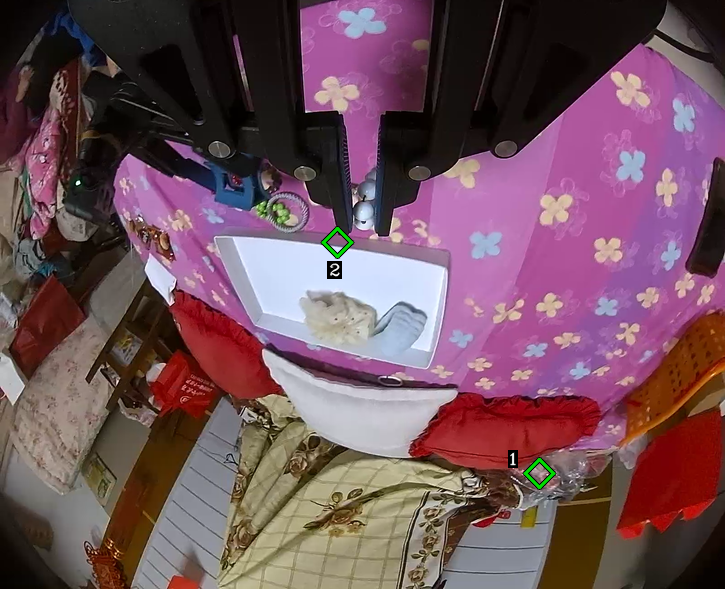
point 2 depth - 32.8 cm
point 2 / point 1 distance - 95.9 cm
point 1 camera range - 65.3 cm
